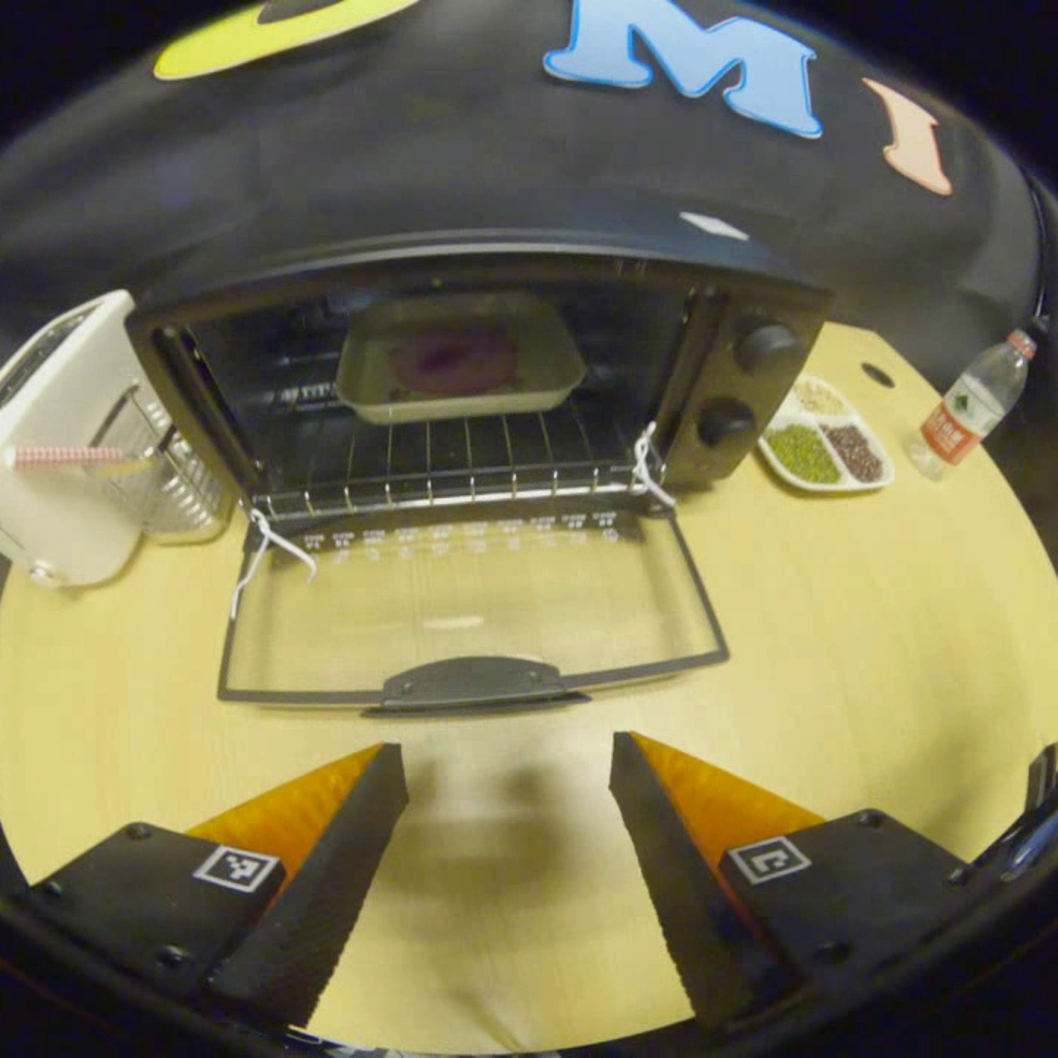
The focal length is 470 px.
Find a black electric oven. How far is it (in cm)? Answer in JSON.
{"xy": [731, 382], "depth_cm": 22.3}
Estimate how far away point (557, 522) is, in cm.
31.0
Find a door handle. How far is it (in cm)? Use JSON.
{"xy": [473, 684], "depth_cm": 21.7}
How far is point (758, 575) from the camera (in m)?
0.29
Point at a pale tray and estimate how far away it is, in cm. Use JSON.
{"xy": [459, 360], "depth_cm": 30.8}
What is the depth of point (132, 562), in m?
0.30
